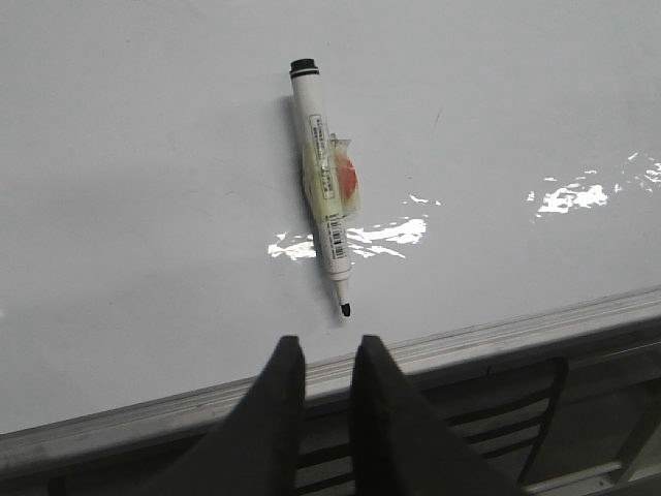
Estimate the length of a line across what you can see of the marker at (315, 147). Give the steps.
Physical size ≈ 13.0 cm
Endpoints: (302, 59), (340, 305)
Size in pixels = sqrt((340 - 302)^2 + (305 - 59)^2) = 249 px
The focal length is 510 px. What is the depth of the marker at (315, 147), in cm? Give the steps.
Distance = focal length * physical size / size in pixels = 510 * 13.0 / 249 = 26.6 cm
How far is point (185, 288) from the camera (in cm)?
27.5
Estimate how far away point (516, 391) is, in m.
0.42
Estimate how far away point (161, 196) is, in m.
0.27
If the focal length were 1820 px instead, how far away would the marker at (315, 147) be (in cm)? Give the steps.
Distance = focal length * physical size / size in pixels = 1820 * 13.0 / 249 = 95.0 cm
